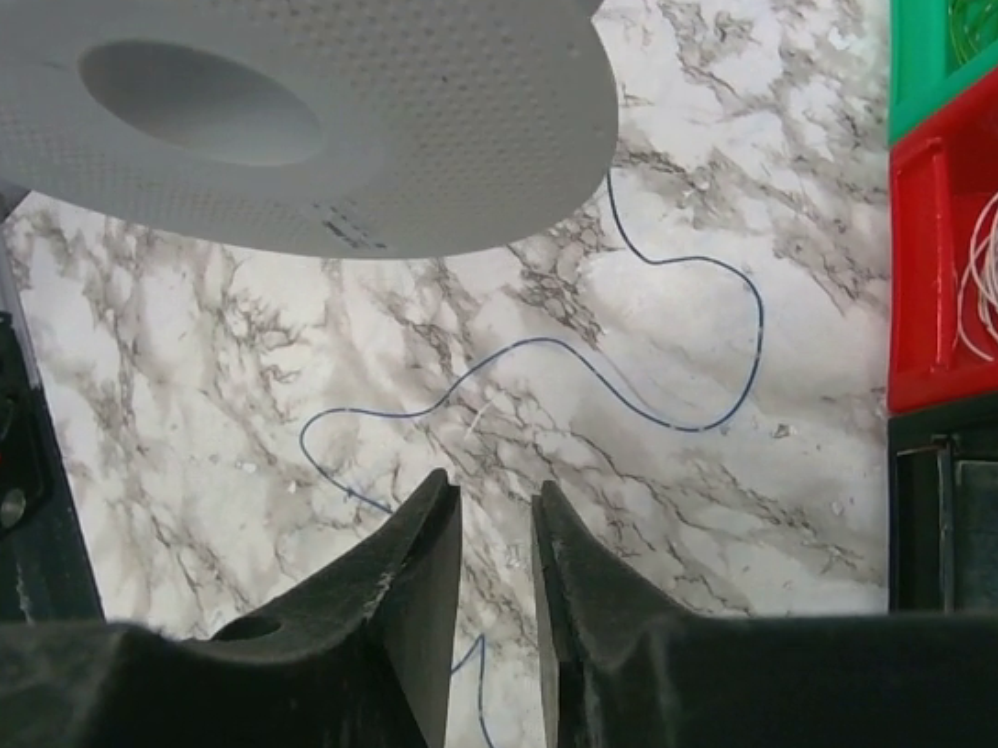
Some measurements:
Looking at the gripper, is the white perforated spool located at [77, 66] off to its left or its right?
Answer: left
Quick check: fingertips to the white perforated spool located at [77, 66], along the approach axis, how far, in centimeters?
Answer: 7.5 cm
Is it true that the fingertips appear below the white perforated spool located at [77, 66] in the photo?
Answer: yes
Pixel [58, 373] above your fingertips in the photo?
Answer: yes
